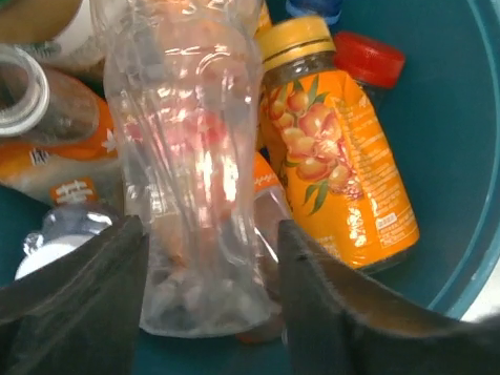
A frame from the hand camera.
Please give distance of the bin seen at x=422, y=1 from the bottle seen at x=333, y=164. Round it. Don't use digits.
ten centimetres

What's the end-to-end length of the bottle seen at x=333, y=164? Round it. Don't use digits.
twelve centimetres

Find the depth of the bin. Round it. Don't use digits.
twenty-two centimetres

